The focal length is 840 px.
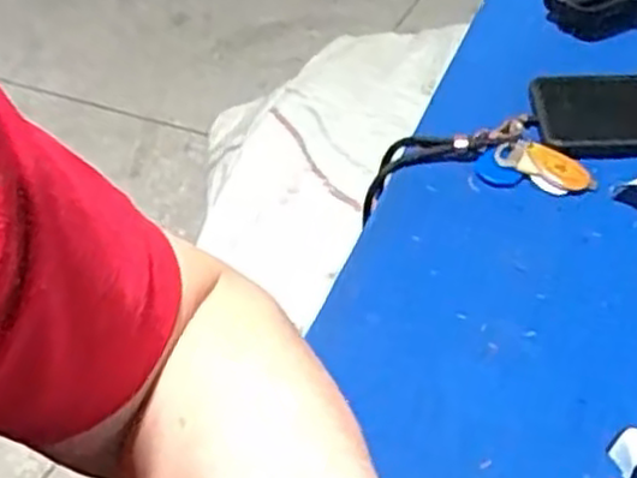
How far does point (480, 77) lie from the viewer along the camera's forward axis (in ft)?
2.205

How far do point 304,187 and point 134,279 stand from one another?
2.802ft

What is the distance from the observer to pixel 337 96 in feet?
4.476

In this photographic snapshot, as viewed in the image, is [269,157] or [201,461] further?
[269,157]

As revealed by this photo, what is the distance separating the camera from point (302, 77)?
1423 mm

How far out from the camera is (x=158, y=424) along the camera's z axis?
1.114ft

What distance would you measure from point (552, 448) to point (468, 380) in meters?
0.053

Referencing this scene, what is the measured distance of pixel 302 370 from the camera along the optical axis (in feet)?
1.137

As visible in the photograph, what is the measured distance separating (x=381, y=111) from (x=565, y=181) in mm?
797

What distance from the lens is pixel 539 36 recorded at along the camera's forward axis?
64.7 cm

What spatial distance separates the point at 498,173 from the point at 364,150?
701mm

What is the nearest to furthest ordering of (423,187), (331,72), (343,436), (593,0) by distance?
(343,436) < (423,187) < (593,0) < (331,72)

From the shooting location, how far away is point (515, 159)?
0.525 metres

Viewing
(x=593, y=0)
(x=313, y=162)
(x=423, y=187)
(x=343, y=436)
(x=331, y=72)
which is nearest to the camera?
(x=343, y=436)

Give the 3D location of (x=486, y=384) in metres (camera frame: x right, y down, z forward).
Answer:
(0.084, 0.073, 0.416)

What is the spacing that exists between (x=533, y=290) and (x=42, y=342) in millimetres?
259

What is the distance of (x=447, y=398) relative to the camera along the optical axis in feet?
1.346

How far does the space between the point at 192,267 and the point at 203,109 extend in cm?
177.0

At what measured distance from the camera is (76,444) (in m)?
0.362

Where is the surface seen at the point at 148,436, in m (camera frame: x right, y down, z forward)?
(-0.067, 0.079, 0.344)

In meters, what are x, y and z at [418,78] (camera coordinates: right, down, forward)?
(0.164, -0.260, 1.357)

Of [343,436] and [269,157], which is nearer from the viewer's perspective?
[343,436]

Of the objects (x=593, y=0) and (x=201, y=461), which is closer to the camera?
(x=201, y=461)
